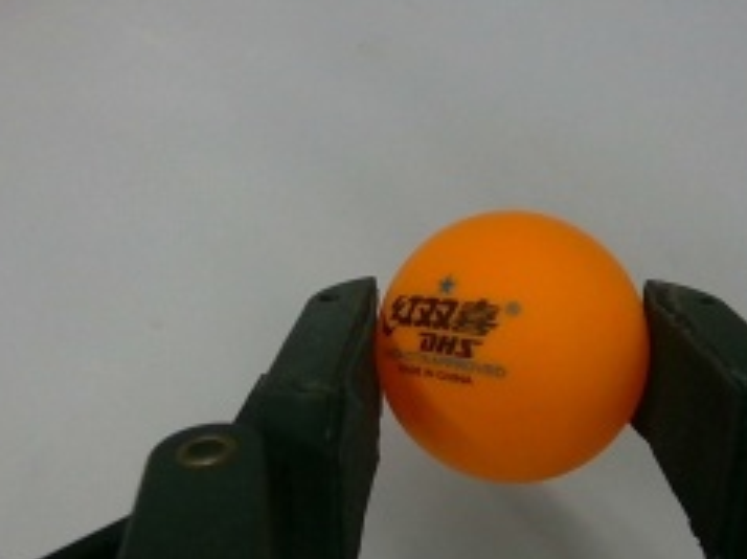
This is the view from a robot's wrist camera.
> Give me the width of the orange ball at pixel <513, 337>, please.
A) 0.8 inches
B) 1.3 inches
B
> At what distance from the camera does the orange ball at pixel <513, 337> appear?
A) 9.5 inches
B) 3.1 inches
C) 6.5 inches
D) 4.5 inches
B
